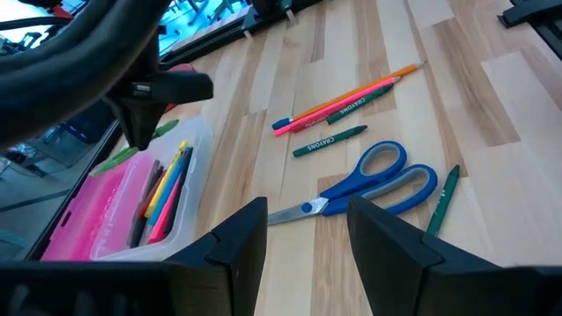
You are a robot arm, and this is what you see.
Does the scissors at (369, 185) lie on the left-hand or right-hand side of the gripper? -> right
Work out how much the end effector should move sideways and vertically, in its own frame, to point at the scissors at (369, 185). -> right by 0.069 m; down by 0.055 m
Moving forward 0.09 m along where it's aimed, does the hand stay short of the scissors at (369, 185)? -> yes
